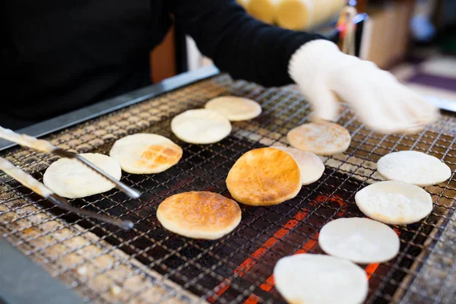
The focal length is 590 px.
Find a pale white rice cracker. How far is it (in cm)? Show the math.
Pixel: (359, 240)
Edges: (318, 235), (398, 245)
Size in pixels = √((398 - 318)² + (245 - 235)²) = 81 px
Actual size ≈ 8.4 cm
Depth = focal length × actual size / size in pixels = 590 × 8.4 / 81 = 61.2 cm
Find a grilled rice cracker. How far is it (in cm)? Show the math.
Pixel: (199, 214)
Edges: (156, 213), (240, 216)
Size in pixels = √((240 - 156)² + (216 - 213)²) = 84 px
Actual size ≈ 9.2 cm
Depth = focal length × actual size / size in pixels = 590 × 9.2 / 84 = 64.6 cm
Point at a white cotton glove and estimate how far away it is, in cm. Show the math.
Pixel: (357, 90)
Edges: (290, 59), (432, 121)
Size in pixels = √((432 - 290)² + (121 - 59)²) = 155 px
Actual size ≈ 19.0 cm
Depth = focal length × actual size / size in pixels = 590 × 19.0 / 155 = 72.3 cm
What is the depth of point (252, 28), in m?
0.91
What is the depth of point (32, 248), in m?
0.59
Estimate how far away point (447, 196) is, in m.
0.69
